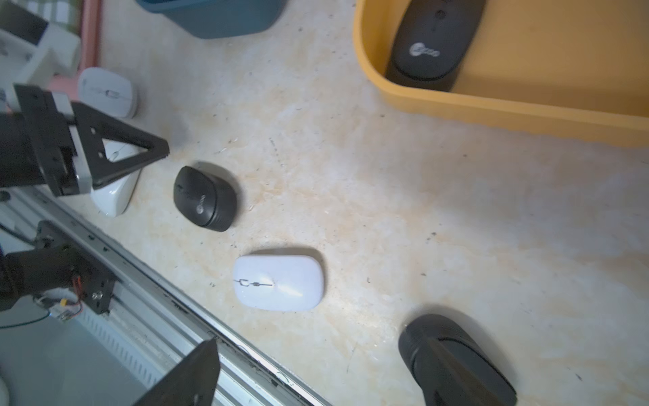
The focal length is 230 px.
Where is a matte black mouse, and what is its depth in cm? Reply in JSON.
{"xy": [203, 195], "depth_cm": 25.1}
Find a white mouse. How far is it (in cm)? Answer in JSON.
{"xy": [278, 282], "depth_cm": 23.6}
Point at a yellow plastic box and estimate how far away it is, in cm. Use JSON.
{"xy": [555, 66], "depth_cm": 17.1}
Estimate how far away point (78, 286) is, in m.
0.360
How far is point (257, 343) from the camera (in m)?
0.278
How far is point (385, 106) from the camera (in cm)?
21.4
